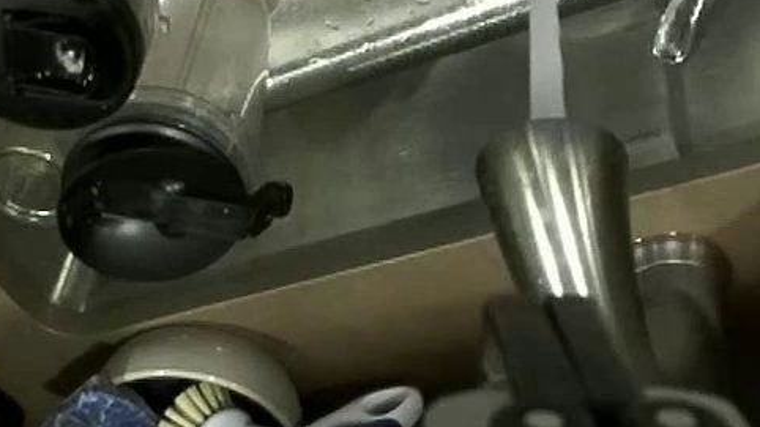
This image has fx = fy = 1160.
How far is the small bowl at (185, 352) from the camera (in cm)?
68.4
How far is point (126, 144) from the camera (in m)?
0.570
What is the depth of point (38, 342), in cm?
71.1
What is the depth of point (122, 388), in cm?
67.1
